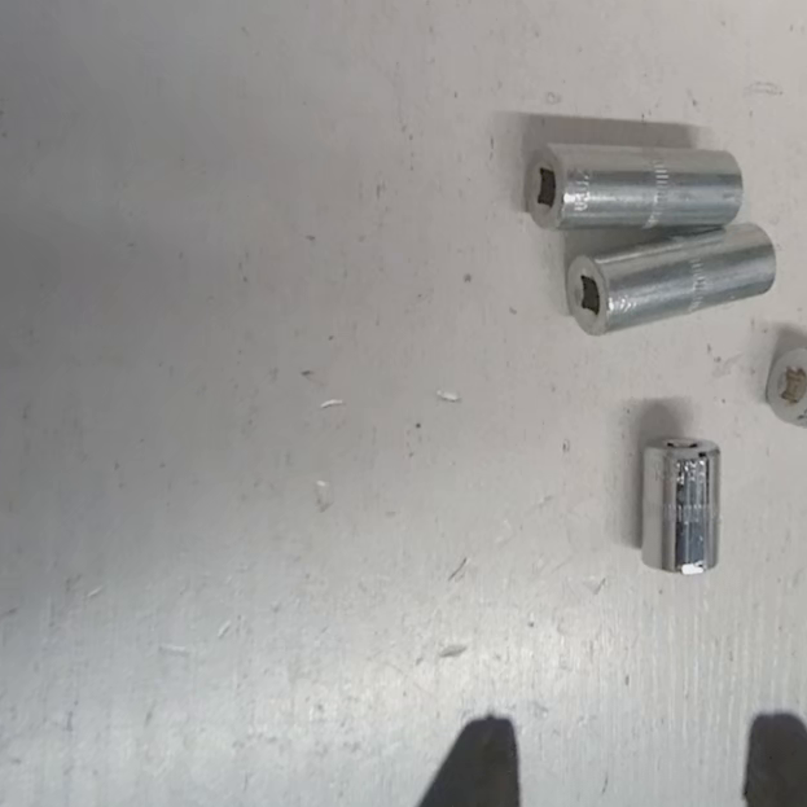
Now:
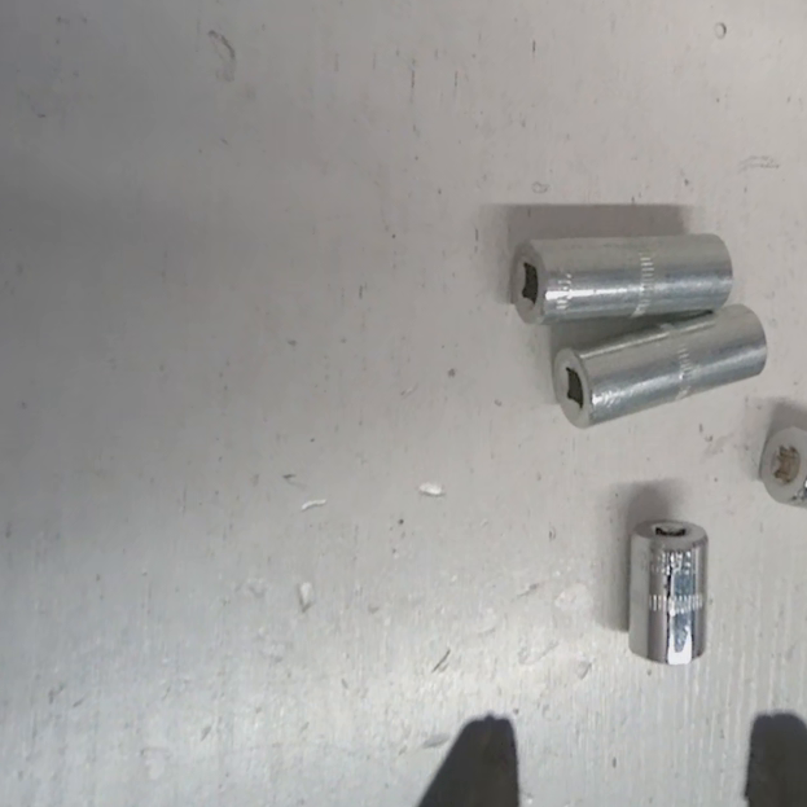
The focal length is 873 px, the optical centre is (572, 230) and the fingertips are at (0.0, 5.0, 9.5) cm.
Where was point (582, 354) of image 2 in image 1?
[597, 260]
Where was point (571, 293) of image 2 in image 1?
[588, 196]
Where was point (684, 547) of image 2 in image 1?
[697, 456]
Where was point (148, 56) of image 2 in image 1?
out of view
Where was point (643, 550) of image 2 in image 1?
[656, 460]
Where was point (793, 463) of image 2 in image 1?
[800, 383]
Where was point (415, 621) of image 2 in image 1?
[431, 527]
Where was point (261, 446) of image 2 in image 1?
[280, 341]
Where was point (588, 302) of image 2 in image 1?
[604, 207]
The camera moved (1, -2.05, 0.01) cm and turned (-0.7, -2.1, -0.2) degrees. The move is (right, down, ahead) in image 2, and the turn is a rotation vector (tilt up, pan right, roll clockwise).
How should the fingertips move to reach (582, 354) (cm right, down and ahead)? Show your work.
Match in image 1: (597, 260)
Lens distortion: small
With the camera's turn undone = (597, 260) rotated by (0.7, 2.1, 0.2) degrees = (629, 250)
Shift in y = 250 - 354 = -104 px
Pixels from centre = 250 - 230 = 20 px
Depth = (focal length · move down - pixels from centre · move ahead) / shift = (873 · (-2.05) - 20 · 0.01) / (-104) = (-1789.65 - 0.2) / (-104) = -1789.85 / (-104) = 17.2 cm
Right of the camera = (x - centre x) · depth / focal length = (582 - 572) · 17.2 / 873 = 0.2 cm
Down from the camera = (y - centre y) · depth / focal length = (354 - 230) · 17.2 / 873 = 2.4 cm
Offset = (right, down, depth) - fingertips = (0.2, 2.4, 17.2) - (0.0, 5.0, 9.5) = (0.2, -2.6, 7.7) cm
Between the fingers? no
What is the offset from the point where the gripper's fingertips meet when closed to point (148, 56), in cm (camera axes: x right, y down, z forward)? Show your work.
Match in image 1: out of view, so can't triangulate
Estimated depth ≈ 15.0 cm
Right of the camera ≈ -7.3 cm
Down from the camera ≈ -2.8 cm
Offset = (right, down, depth) - fingertips = (-7.3, -2.8, 15.0) - (0.0, 5.0, 9.5) = (-7.3, -7.8, 5.5) cm
Between the fingers? no
